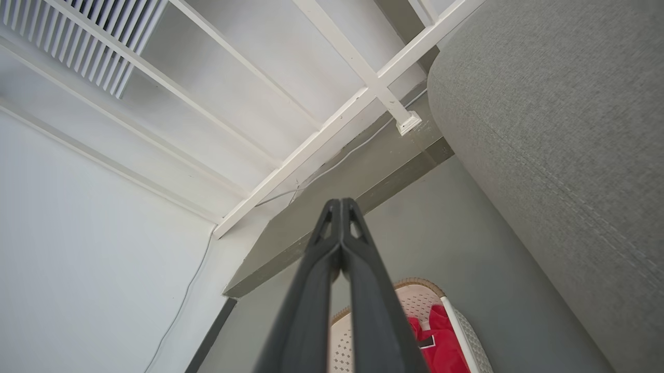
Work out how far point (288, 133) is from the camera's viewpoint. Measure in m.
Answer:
1.036 m
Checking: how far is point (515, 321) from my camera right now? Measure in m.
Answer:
0.394 m
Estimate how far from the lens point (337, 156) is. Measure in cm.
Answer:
102.2 cm
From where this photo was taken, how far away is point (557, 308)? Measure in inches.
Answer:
14.4 in
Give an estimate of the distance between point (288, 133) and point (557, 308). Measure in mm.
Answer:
934 mm
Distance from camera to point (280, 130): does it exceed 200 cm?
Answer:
No
